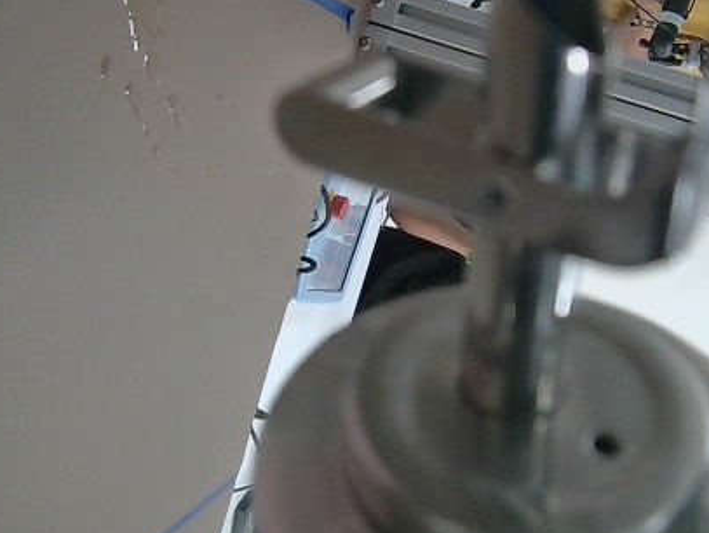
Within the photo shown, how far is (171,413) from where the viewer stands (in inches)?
21.28

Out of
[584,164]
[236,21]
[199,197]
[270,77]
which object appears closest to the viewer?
[584,164]

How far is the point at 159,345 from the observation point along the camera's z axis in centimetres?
48.5

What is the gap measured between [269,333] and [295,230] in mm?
92

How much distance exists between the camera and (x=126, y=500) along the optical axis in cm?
51.9

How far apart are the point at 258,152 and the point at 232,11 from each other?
0.113 meters

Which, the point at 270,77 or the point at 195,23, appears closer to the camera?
the point at 195,23

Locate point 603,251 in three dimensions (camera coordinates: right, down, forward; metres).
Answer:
(0.033, -0.002, 0.106)

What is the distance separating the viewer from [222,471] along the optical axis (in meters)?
0.685

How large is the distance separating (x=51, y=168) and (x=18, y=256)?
0.038 m

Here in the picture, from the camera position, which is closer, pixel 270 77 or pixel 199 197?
pixel 199 197

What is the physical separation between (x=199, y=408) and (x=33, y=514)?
17.4 centimetres

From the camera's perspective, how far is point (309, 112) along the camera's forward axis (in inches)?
4.82

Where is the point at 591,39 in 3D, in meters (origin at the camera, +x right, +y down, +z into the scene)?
(0.029, -0.028, 0.099)

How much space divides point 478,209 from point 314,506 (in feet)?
0.166

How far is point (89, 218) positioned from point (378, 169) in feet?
0.929

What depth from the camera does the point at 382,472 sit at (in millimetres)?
117

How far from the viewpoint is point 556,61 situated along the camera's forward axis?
0.100 metres

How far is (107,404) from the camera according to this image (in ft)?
1.474

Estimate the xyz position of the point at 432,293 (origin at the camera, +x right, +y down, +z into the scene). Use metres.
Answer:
(0.014, 0.005, 0.146)

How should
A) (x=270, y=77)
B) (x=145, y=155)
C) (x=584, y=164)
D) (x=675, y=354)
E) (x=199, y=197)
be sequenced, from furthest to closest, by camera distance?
(x=270, y=77), (x=199, y=197), (x=145, y=155), (x=675, y=354), (x=584, y=164)

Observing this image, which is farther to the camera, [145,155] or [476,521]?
[145,155]

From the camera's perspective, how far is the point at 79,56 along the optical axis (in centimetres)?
32.5
